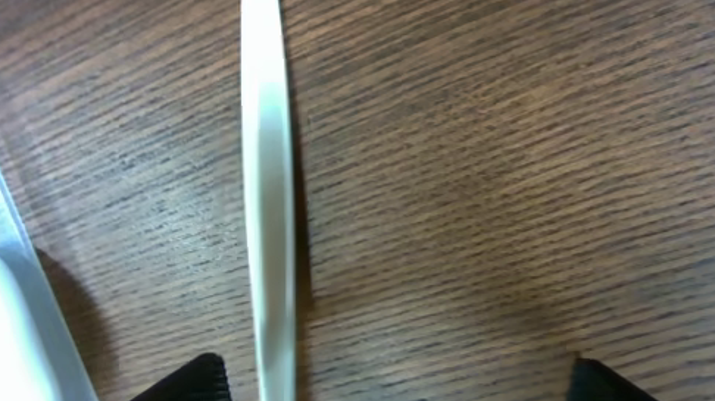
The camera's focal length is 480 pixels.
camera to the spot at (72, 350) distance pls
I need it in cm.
12.7 centimetres.

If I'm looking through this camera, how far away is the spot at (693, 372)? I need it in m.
0.087 metres.

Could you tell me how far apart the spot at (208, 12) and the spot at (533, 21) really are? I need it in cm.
6.7 centimetres.

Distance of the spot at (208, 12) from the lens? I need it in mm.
103 millimetres.

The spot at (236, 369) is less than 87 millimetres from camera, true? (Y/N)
N.

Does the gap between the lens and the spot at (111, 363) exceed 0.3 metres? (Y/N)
N.

